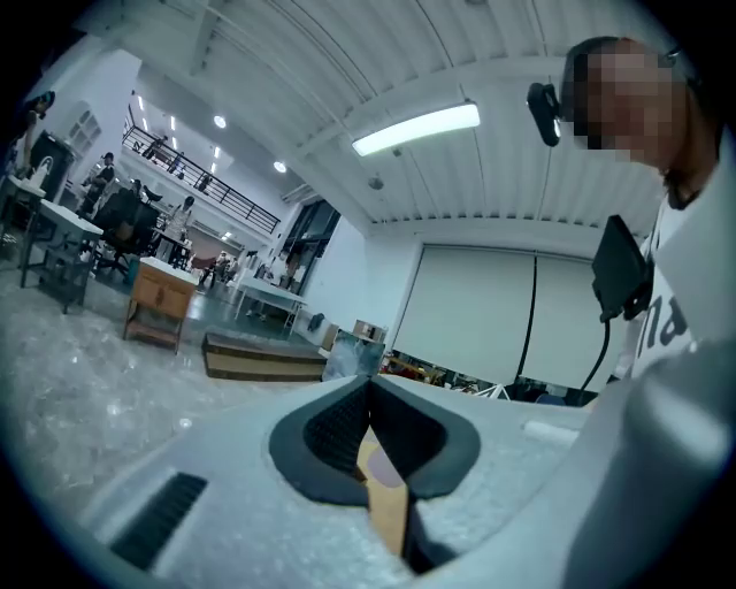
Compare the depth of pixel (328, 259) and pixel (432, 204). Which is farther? Probably pixel (328, 259).
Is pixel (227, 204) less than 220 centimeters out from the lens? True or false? False.
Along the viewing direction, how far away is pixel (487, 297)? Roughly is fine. Close to 213 centimeters.
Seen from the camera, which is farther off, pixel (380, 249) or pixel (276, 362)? Pixel (380, 249), by depth.
